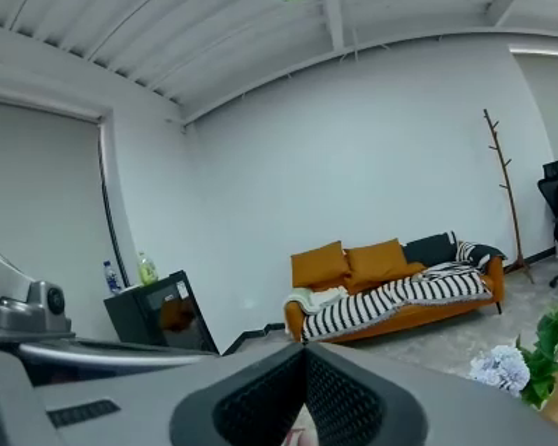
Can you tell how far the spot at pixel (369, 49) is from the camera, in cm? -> 177
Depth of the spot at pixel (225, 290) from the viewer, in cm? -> 239
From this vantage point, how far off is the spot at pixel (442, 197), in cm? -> 165
